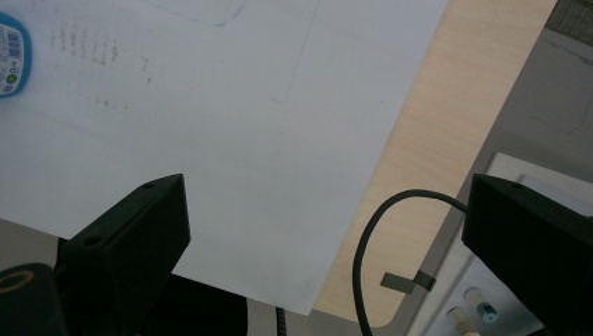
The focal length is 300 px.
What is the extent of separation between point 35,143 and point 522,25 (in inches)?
22.27

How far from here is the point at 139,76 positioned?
1.076 feet

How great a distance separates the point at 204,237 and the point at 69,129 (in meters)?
0.20

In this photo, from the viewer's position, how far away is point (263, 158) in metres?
0.35

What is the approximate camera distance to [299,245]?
37.7 cm

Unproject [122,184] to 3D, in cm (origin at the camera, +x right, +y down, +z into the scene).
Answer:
(-20.4, 1.8, 35.7)

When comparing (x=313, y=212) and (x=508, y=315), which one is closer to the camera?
(x=313, y=212)

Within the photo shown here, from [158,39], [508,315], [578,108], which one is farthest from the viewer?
[508,315]

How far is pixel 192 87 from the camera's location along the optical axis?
331 mm

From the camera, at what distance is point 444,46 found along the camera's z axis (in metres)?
0.34

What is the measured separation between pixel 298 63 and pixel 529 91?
1089 mm

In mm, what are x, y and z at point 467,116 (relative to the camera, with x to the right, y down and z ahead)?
(204, -62, 357)

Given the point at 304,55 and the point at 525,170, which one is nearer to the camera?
the point at 304,55

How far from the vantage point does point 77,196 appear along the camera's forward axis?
36.0 cm

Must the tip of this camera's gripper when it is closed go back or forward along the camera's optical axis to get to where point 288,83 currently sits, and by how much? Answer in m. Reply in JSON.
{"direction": "forward", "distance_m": 0.219}

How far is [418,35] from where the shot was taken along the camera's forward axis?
32.0 cm

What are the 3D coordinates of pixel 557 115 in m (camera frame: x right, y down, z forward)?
(0.920, -0.188, 1.057)

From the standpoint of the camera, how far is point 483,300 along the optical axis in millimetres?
1148

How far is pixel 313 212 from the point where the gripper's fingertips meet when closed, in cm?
25.8

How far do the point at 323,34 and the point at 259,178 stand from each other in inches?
6.82

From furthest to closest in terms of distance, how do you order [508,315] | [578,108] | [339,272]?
1. [508,315]
2. [578,108]
3. [339,272]

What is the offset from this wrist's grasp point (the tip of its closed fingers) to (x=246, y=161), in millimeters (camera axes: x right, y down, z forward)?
(-65, -17, 239)

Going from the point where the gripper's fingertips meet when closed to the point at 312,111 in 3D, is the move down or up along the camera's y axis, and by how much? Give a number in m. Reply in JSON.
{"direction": "up", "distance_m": 0.072}

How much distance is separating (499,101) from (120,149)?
0.44 m

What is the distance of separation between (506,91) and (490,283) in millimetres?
1073

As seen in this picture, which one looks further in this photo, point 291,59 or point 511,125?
point 511,125

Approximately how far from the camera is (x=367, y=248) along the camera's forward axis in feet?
1.30
